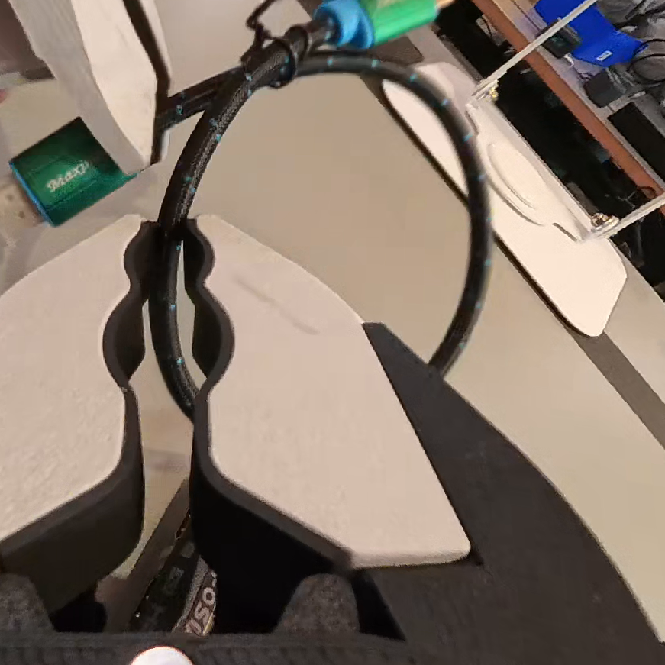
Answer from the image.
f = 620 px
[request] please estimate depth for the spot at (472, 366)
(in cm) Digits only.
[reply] 34.8
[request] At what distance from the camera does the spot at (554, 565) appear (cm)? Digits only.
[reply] 7.4
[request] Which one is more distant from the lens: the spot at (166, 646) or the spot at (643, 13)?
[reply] spot at (643, 13)
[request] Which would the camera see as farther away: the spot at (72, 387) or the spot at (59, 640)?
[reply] spot at (72, 387)
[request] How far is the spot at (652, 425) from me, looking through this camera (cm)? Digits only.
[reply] 45.9
